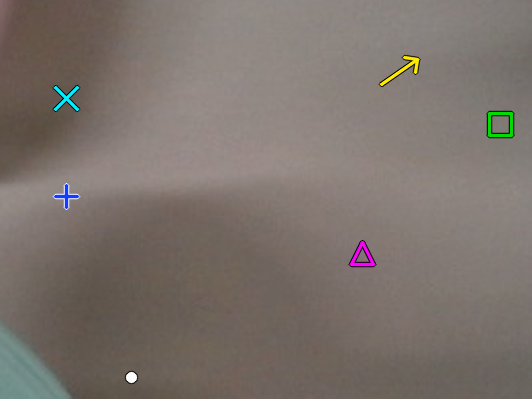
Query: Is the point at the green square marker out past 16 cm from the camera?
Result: Yes
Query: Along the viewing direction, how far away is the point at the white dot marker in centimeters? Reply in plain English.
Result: 24.4 cm or so.
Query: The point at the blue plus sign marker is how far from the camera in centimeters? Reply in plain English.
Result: The camera is 23.2 cm from the point at the blue plus sign marker.
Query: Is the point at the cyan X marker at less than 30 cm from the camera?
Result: Yes
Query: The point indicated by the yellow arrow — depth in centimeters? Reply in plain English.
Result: I'd say 21.5 cm.
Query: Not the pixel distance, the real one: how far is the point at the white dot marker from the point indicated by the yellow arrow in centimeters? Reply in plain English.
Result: Close to 12.6 cm.
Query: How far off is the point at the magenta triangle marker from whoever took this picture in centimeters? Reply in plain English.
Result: 22.8 cm or so.
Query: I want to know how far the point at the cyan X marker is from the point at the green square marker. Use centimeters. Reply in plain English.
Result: ~11.9 cm
